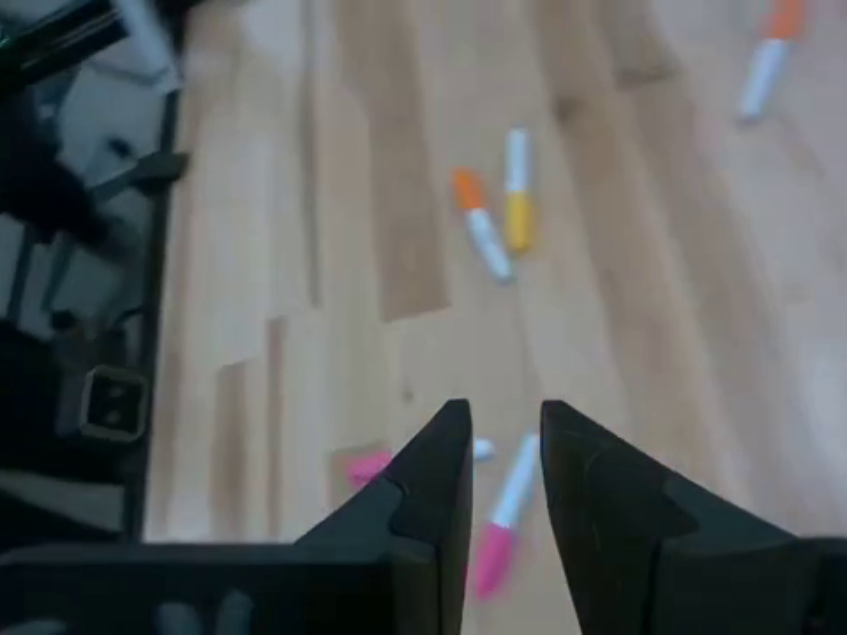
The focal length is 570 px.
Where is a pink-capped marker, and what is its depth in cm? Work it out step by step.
Position in the image: (496, 540)
Endpoints: (481, 598), (532, 433)
Span in pixels = sqrt((532 - 481)^2 + (598 - 433)^2) = 173 px
Real span ≈ 8.6 cm
Distance = focal length * real span / span in pixels = 570 * 8.6 / 173 = 28.3 cm
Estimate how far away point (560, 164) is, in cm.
36.2
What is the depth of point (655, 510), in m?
0.064
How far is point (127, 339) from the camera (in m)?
0.425
